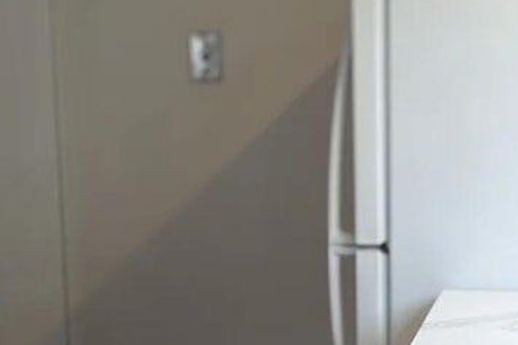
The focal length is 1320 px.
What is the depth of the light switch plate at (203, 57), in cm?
305.7
